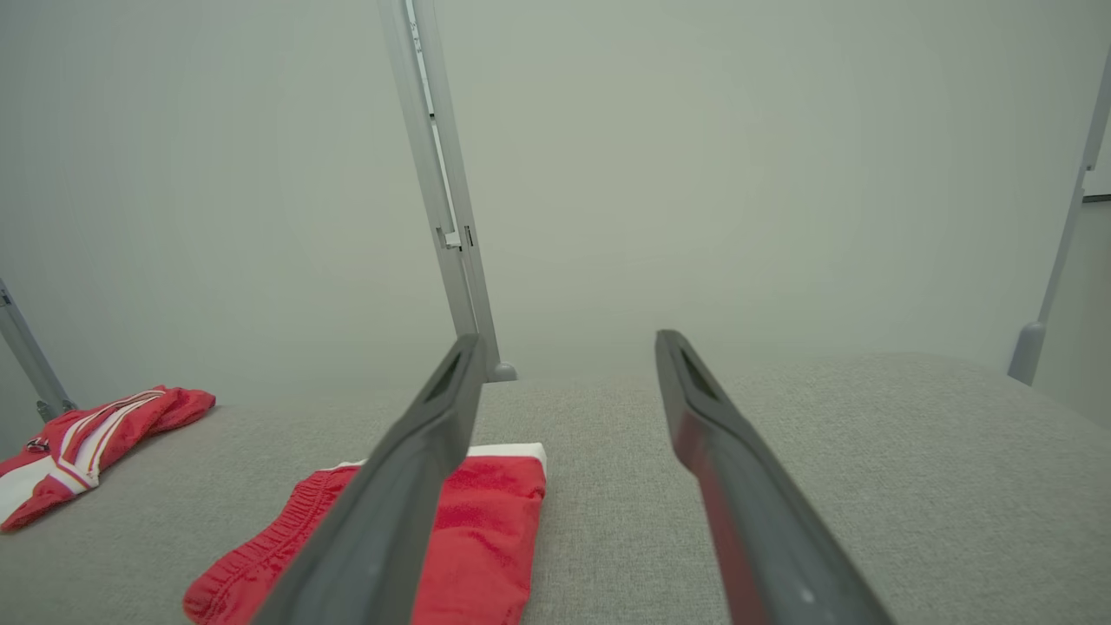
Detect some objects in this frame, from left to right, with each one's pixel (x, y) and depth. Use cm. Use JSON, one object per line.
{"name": "metal frame post", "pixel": [414, 49], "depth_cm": 62.7}
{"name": "red folded cloth", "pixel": [476, 570], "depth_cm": 21.8}

